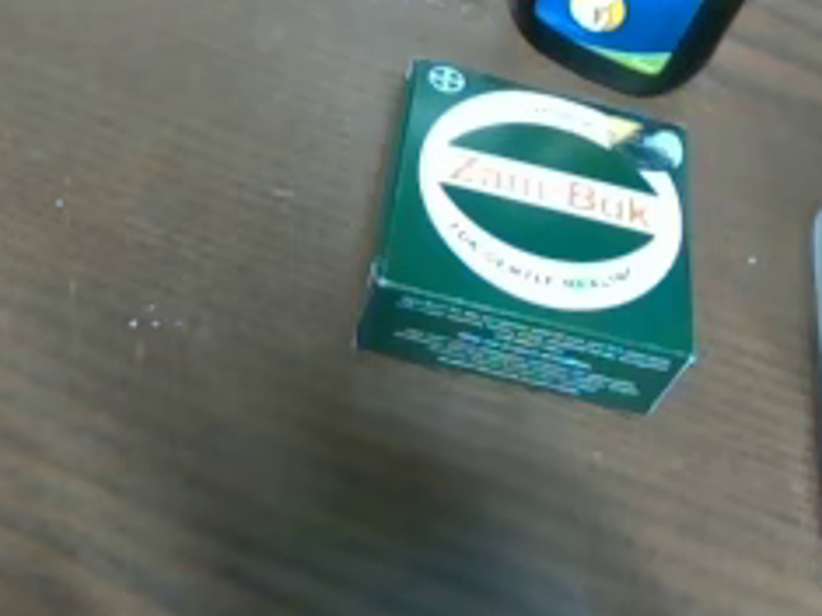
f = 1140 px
From where this photo was taken, how far away is the dark green ointment box?
Answer: 22.4 centimetres
gripper aperture needed for the dark green ointment box?
Answer: 6.3 centimetres
